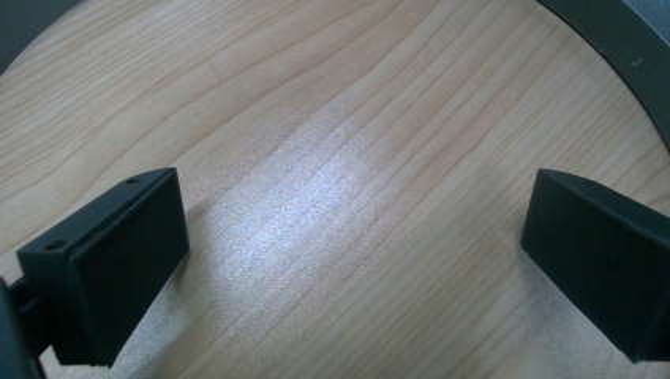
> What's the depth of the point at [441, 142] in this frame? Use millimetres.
111 millimetres
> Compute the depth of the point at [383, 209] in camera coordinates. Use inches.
4.0 inches
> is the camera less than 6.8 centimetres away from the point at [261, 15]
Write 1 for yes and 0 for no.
0
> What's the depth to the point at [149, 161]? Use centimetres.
10.4 centimetres
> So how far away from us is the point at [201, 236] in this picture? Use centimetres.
9.6 centimetres
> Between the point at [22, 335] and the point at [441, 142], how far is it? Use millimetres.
107 millimetres
